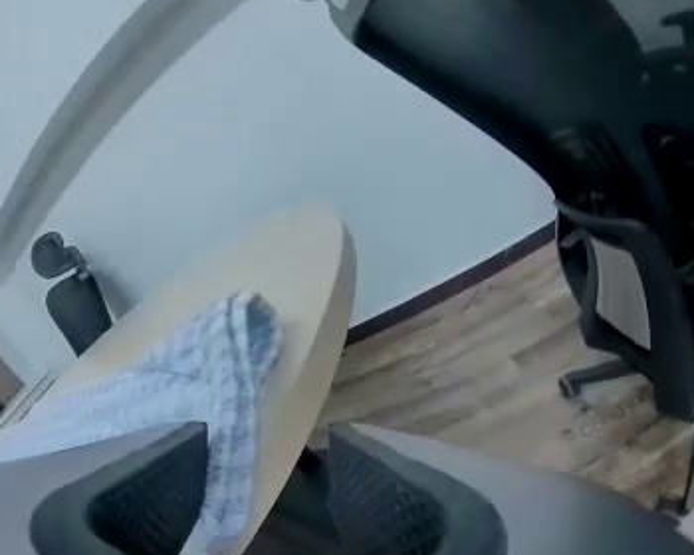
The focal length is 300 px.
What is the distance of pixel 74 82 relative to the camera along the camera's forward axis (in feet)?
2.057

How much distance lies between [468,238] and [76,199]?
1632 mm

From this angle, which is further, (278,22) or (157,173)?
(157,173)

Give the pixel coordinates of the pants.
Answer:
(209,446)

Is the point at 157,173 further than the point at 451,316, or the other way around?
the point at 451,316

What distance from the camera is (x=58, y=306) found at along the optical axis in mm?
707

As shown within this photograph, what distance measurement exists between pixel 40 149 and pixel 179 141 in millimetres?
616

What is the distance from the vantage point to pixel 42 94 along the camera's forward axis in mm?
613

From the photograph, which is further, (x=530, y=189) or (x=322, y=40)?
(x=530, y=189)

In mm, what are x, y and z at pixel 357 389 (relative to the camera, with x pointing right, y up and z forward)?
(51, -417, 1107)

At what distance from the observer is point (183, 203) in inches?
39.12

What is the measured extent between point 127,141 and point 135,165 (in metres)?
0.098

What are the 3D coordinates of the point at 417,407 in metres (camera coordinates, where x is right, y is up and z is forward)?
(0.235, -0.407, 0.938)

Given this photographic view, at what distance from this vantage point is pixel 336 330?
18.7cm

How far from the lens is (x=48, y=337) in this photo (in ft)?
4.081

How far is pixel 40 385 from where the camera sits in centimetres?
96.9

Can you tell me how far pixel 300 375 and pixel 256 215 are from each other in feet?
3.227

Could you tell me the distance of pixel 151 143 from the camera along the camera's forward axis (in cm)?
88.4
